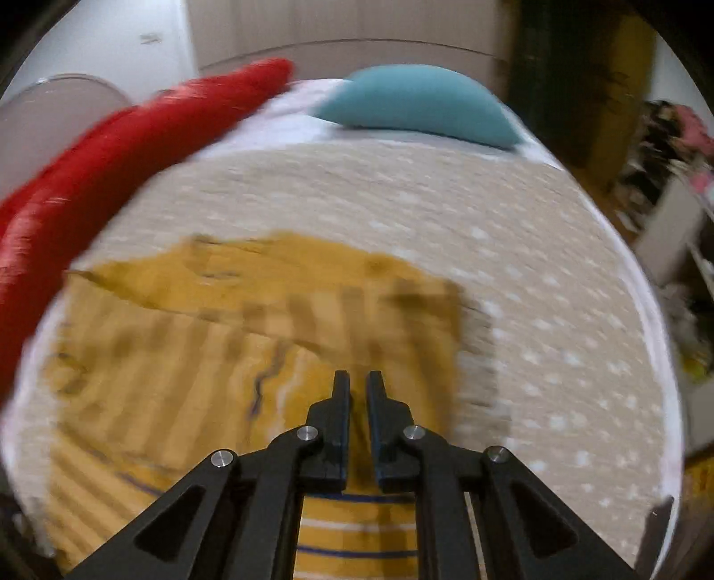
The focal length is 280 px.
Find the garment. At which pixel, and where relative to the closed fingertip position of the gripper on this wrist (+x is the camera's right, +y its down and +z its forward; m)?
(188, 357), offset (-0.131, 0.003, 0.060)

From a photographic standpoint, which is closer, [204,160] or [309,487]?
[309,487]

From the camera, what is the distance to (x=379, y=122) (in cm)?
45.8

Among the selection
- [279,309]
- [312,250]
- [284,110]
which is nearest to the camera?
[279,309]

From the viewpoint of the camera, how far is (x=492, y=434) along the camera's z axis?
17.4cm

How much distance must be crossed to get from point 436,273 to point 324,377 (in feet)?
0.499

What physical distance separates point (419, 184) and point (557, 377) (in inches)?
11.47

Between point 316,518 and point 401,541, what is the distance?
2.30 inches

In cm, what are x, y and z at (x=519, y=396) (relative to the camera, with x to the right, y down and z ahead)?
(13.7, 7.2, 18.8)

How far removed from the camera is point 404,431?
8.5 cm

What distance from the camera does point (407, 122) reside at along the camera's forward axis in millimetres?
446

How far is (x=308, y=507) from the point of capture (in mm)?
140

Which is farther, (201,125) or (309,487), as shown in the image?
(201,125)

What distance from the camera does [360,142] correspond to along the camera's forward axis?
41.8 cm

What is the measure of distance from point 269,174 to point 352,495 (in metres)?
0.414

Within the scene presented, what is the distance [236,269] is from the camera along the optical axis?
262 mm

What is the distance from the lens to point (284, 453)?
0.239 ft

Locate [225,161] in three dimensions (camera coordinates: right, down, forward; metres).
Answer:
(-0.224, -0.261, 0.402)
